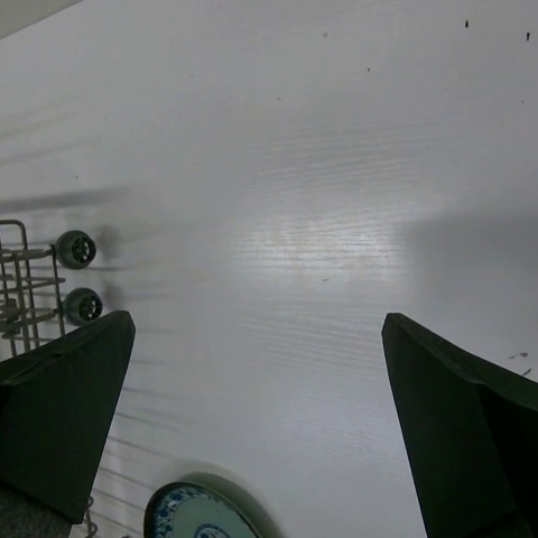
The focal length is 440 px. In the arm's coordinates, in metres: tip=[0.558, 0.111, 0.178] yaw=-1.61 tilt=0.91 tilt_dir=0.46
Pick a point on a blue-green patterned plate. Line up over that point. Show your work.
Blue-green patterned plate: pixel (182, 510)
Going straight down, the gripper lands at: (391, 275)
Gap right in the picture ~ -0.187 m
Gap up in the picture ~ -0.232 m
Picture right, in the arm's axes = (cos(yaw), sin(yaw)) = (cos(-1.61), sin(-1.61)) = (-0.039, -0.999)
Picture up, in the arm's axes = (-sin(yaw), cos(yaw)) = (0.999, -0.039)
Move = gap right * picture right + gap up * picture up = -0.187 * (-0.039, -0.999) + (-0.232) * (0.999, -0.039) = (-0.224, 0.196) m
Target = tip + move = (0.558, 0.111) + (-0.224, 0.196) = (0.334, 0.307) m
Distance to move = sqrt((-0.224)**2 + 0.196**2) = 0.298 m
Already lined up (within 0.02 m)? 0.298 >= 0.02, so no
